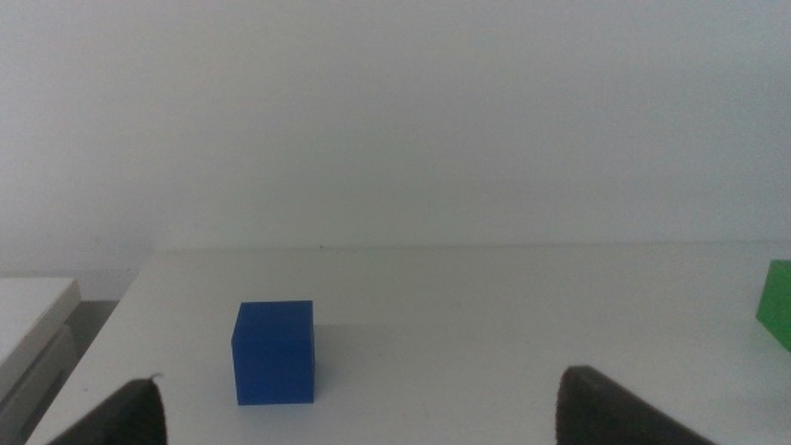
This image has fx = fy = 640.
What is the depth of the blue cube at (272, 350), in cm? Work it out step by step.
True span ≈ 6.8 cm
Opposite edges: (271, 303), (274, 403)
Span in the image = √((274 − 271)² + (403 − 303)²) = 100 px
Depth = focal length × true span ÷ span in the image = 640 × 6.8 ÷ 100 = 43.5 cm
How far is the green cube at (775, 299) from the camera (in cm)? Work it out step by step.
True span ≈ 5.7 cm
Opposite edges: (775, 261), (775, 336)
Span in the image = 336 − 261 = 75 px
Depth = focal length × true span ÷ span in the image = 640 × 5.7 ÷ 75 = 48.6 cm
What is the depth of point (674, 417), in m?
0.41
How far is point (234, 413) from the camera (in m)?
0.42
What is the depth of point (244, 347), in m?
0.40
